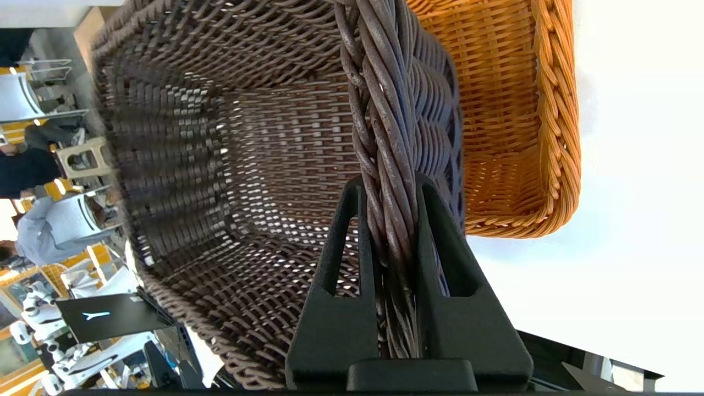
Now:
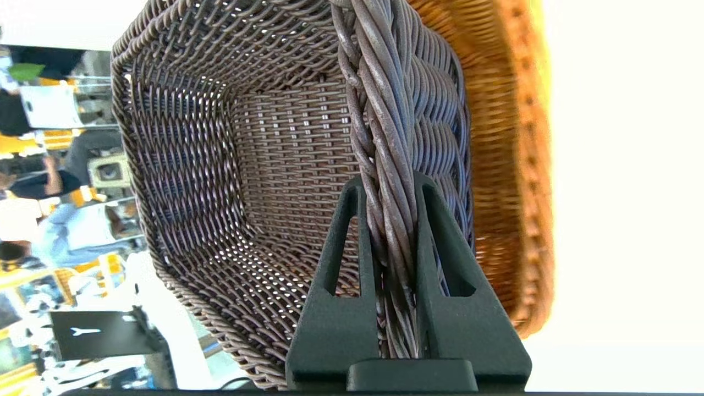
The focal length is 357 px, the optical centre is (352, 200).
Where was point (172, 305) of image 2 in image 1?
hidden
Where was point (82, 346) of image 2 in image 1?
[94, 329]
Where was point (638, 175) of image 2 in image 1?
[637, 81]
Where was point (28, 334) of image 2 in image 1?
[29, 331]
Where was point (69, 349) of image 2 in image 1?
[82, 333]
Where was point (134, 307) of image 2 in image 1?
[138, 288]
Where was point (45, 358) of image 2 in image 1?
[52, 352]
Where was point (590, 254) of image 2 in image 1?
[595, 162]
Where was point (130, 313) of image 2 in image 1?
[136, 294]
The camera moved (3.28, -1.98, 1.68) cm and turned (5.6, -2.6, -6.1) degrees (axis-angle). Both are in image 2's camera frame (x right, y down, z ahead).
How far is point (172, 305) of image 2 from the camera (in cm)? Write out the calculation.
Match in image 1: hidden, so can't triangulate
Estimated depth ≈ 98.1 cm
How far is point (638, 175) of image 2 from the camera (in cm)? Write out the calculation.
Match in image 1: (637, 81)
Lens distortion: small
With the camera's turn undone = (637, 81) rotated by (-5.6, 2.6, 6.1) degrees = (667, 147)
Shift in x = 667 − 638 = 29 px
Pixels from centre = 667 − 352 = 315 px
Depth = (focal length × move right − pixels from centre × move ahead) ÷ shift = (357 × 3.28 − 315 × 1.68) ÷ 29 = (1170.96 − 529.2) ÷ 29 = 641.76 ÷ 29 = 22.1 cm
